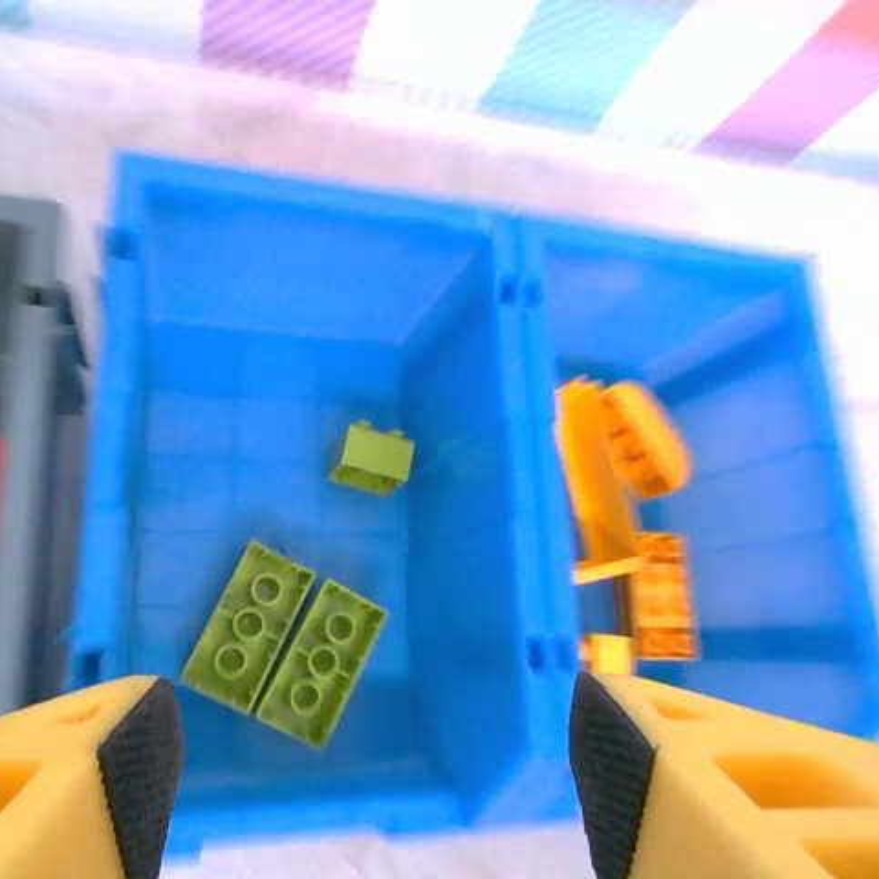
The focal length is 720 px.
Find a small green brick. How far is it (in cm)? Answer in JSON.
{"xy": [319, 669], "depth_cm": 30.7}
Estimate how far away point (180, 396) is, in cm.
34.2
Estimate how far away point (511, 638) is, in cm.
24.7
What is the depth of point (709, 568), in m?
0.362
